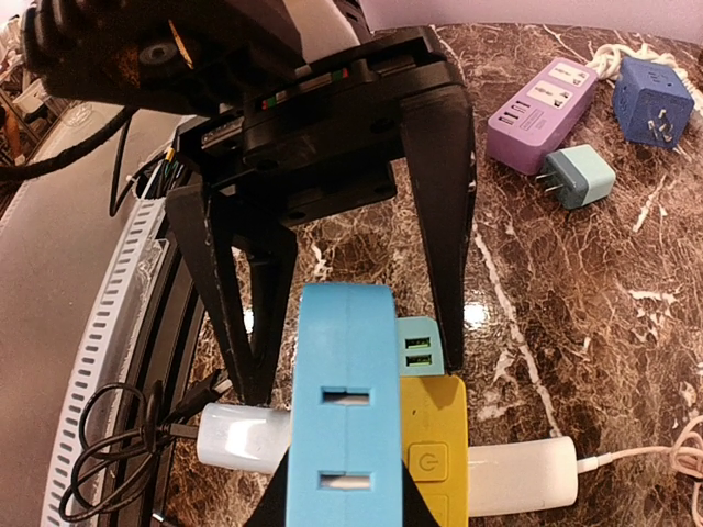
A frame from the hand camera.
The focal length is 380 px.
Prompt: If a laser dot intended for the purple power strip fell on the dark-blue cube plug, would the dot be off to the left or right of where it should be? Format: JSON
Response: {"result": "right"}

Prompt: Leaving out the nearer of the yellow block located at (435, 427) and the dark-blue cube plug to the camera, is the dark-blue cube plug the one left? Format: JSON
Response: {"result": "yes"}

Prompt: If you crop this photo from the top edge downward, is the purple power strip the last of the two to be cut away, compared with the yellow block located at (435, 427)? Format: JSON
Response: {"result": "no"}

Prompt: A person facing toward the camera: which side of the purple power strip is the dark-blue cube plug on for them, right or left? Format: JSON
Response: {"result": "left"}

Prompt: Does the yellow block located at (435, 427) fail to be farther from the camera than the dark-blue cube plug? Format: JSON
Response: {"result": "yes"}

